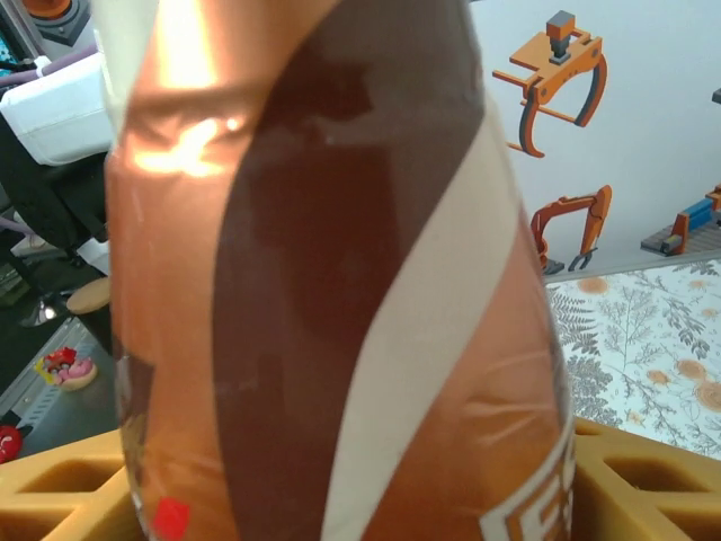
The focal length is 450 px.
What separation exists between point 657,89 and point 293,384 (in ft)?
2.343

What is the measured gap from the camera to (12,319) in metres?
2.476

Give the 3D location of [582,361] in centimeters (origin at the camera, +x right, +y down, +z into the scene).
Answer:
(28.0, 11.6, 55.8)

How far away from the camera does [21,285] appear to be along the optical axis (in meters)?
2.599

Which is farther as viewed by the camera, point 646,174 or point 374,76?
point 646,174

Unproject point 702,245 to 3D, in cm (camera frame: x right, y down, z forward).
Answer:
(56.2, -4.0, 72.5)

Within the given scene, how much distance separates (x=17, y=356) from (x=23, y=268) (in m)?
0.661

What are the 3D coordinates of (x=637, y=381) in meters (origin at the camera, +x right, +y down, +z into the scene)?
(0.324, 0.132, 0.518)

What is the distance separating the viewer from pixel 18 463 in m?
0.069

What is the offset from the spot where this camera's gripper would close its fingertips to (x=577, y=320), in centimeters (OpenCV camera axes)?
(29.8, 3.7, 51.8)

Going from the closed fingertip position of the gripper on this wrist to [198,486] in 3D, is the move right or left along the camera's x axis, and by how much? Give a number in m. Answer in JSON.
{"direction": "left", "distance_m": 0.019}

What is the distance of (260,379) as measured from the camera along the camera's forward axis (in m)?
0.046

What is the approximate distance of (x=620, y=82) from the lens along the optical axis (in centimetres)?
58.0

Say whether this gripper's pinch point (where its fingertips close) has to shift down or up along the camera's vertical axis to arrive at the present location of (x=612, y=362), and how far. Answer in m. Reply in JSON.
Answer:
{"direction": "down", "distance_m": 0.081}

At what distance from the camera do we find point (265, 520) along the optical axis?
47 millimetres

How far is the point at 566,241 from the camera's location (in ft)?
2.394

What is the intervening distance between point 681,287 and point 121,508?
73.4 centimetres

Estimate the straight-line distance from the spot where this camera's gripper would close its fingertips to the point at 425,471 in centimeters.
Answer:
4.6

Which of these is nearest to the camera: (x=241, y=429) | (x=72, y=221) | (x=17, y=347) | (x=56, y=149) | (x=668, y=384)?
(x=241, y=429)

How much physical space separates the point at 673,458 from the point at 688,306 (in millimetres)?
648

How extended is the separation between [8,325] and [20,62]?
8.086 feet

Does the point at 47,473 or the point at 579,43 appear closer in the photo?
the point at 47,473

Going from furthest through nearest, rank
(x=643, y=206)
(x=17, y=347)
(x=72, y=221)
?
(x=17, y=347) > (x=643, y=206) > (x=72, y=221)

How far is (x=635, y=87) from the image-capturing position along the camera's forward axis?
1.911 feet

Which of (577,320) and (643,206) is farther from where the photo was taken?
(643,206)

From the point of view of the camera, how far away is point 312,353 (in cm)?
4.6

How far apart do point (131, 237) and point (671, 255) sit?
87.8cm
